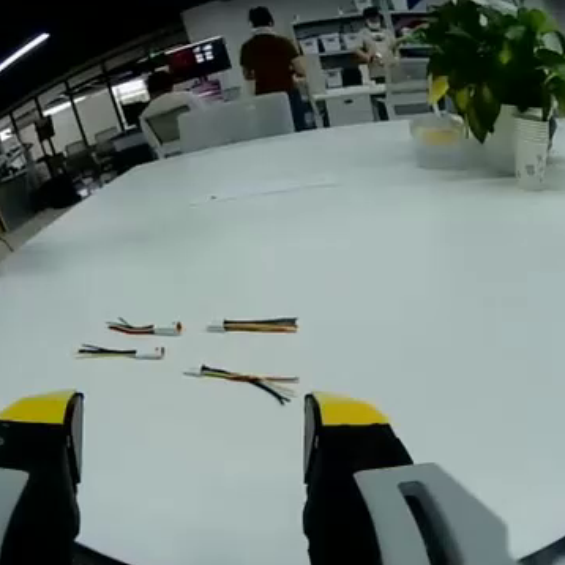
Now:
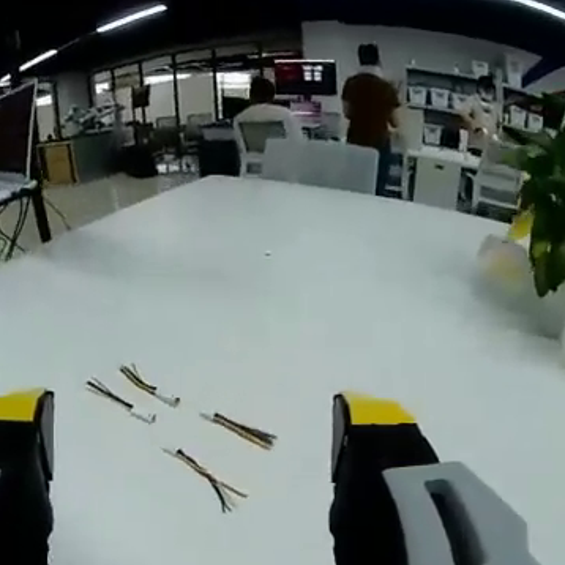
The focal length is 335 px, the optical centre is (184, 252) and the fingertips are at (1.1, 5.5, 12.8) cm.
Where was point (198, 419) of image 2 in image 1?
[207, 334]
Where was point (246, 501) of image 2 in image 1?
[298, 383]
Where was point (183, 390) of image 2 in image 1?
[179, 315]
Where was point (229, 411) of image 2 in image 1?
[236, 315]
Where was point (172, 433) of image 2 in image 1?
[186, 356]
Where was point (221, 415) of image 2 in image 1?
[230, 320]
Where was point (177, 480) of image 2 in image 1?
[210, 393]
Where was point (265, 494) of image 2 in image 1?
[313, 370]
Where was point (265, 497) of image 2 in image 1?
[315, 373]
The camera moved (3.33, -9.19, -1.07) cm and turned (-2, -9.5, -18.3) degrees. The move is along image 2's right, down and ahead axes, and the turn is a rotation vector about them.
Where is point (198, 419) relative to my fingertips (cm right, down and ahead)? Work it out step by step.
In image 1: (207, 334)
Lens distortion: too large to triangulate
Depth ~ 30.9 cm
Right of the camera ~ 1.4 cm
Down from the camera ~ 16.9 cm
From the fingertips = (right, down, depth) - fingertips = (1.4, 16.9, 30.9) - (1.1, 5.5, 12.8) = (0.3, 11.4, 18.1) cm
Would the fingertips close on that exact spot? no
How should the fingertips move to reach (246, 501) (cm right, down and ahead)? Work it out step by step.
In image 1: (298, 383)
Lens distortion: too large to triangulate
Depth ~ 21.9 cm
Right of the camera ~ 5.2 cm
Down from the camera ~ 20.8 cm
From the fingertips = (right, down, depth) - fingertips = (5.2, 20.8, 21.9) - (1.1, 5.5, 12.8) = (4.1, 15.3, 9.1) cm
Would the fingertips close on that exact spot? no
